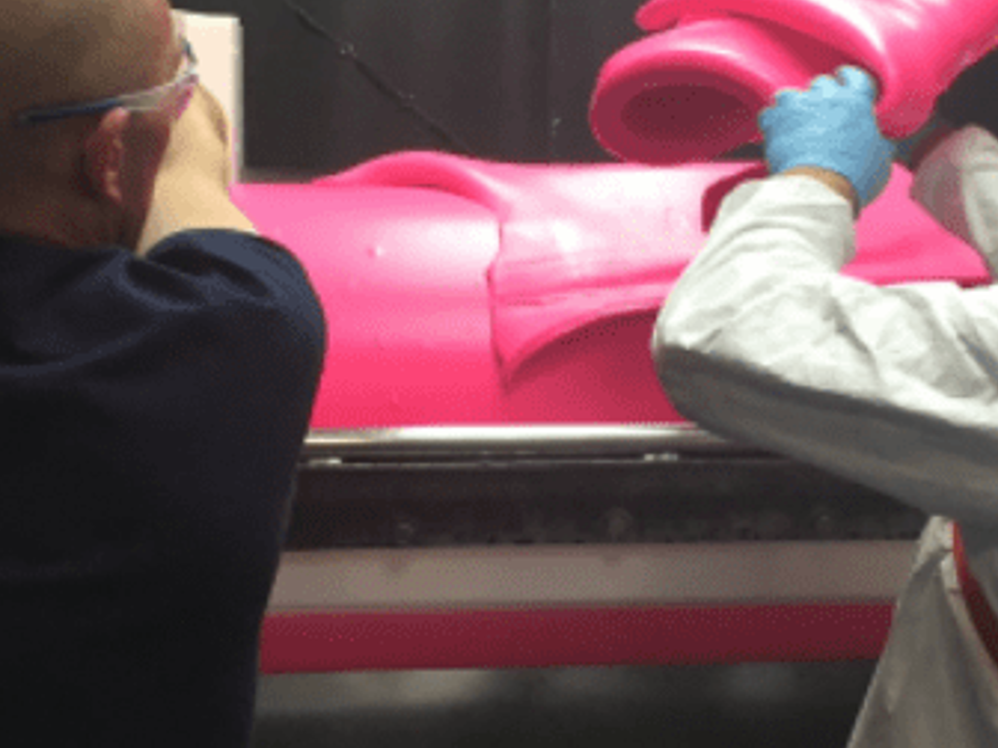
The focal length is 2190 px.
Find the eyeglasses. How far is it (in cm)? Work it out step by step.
Location: (129, 99)
Edges: (16, 123), (197, 81)
Apparent span = sqrt((197 - 16)^2 + (123 - 81)^2) = 186 px
True span: about 12.8 cm
Depth = focal length * true span / apparent span = 2190 * 12.8 / 186 = 150.7 cm
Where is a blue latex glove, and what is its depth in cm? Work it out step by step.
Location: (830, 132)
Edges: (770, 105), (889, 161)
Apparent span = sqrt((889 - 770)^2 + (161 - 105)^2) = 132 px
True span: about 10.9 cm
Depth = focal length * true span / apparent span = 2190 * 10.9 / 132 = 180.8 cm
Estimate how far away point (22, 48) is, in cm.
143.1
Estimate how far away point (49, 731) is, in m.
1.439
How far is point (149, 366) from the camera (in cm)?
143.0
